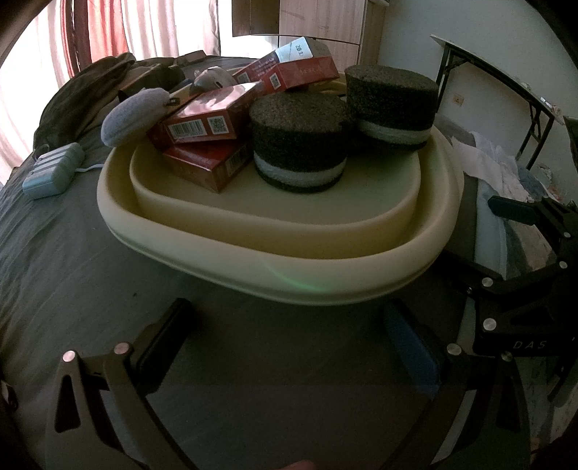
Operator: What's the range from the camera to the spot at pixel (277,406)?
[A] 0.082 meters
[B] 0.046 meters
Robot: [A]
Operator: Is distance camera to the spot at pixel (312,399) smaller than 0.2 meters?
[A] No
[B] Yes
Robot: [B]
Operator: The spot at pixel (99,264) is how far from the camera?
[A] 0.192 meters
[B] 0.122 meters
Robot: [B]
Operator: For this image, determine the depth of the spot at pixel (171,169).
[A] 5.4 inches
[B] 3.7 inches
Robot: [A]
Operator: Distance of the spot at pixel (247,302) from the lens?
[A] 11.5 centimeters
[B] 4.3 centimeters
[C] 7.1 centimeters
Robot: [A]
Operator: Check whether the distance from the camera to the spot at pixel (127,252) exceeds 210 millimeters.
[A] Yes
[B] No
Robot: [B]
